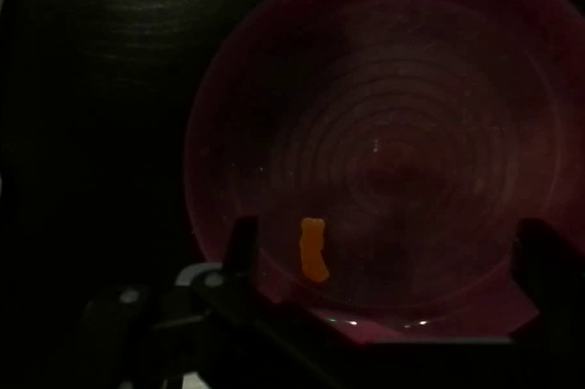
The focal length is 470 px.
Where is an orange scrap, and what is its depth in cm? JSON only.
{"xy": [313, 226], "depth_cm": 22.7}
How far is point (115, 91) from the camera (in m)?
0.214
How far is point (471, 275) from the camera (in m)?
0.235
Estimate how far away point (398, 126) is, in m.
0.213
